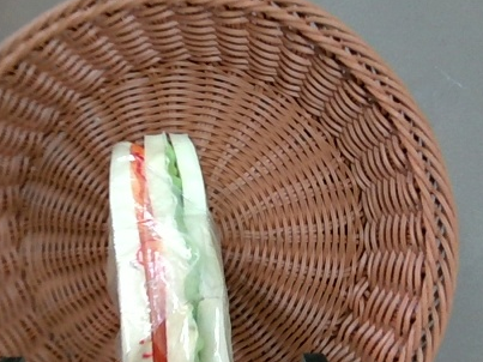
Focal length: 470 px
**To bring the sandwich to the basket at pixel (336, 161), is the motion to the right or to the left in the image?**
right

**Looking at this image, if the gripper moves 2.3 cm forward, will the fingertips travel beyond the sandwich? (yes/no)**
No

**Compared to the basket at pixel (336, 161), is the sandwich down or up on screen?**
down

**Is 30 cm forward too far, in the sense that the gripper's fingertips would go past the basket at pixel (336, 161)? (yes/no)**
Yes

